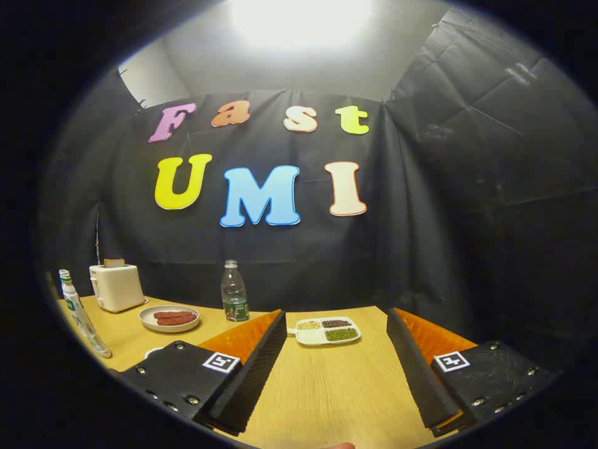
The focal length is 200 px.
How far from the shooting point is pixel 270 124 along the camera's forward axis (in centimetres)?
93.1

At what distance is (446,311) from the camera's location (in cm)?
51.8

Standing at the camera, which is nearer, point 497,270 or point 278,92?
point 497,270

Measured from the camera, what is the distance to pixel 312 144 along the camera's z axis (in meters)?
0.918

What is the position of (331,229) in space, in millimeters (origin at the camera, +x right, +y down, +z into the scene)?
(134, 22, 833)

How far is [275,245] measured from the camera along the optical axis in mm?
805

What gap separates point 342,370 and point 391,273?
1.964ft

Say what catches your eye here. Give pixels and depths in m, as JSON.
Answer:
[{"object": "bottle", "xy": [233, 292], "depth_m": 0.443}]

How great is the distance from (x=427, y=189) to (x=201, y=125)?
1.185 meters

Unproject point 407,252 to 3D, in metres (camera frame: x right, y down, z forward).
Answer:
(0.433, 0.128, 0.735)

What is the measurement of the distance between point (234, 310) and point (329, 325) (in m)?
0.226

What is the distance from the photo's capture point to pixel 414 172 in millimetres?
758

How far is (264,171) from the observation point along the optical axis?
871 millimetres

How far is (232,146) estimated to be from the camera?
2.910 ft

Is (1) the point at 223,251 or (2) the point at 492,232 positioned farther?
(1) the point at 223,251

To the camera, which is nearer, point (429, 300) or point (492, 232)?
point (492, 232)

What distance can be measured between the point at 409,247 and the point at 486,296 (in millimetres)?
395

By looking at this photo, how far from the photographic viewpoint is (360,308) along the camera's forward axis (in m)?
0.532
